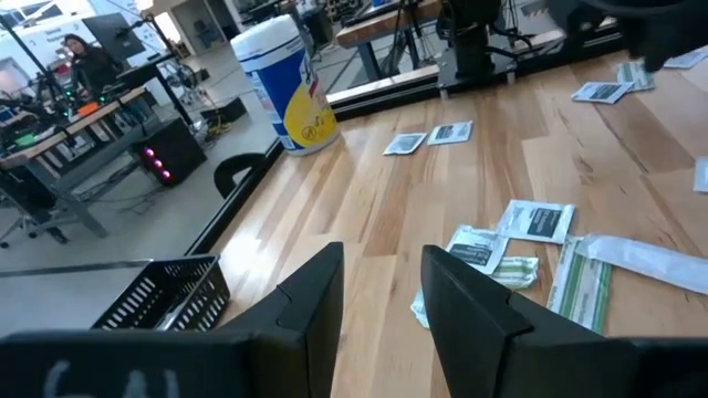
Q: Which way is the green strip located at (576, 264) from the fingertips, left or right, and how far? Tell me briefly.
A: Estimate: 0.164 metres right.
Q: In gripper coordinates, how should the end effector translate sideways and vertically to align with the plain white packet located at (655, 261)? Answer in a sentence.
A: Move 0.207 metres right and 0.073 metres down.
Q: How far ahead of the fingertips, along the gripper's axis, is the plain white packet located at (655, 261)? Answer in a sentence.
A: That'd be 0.132 metres.
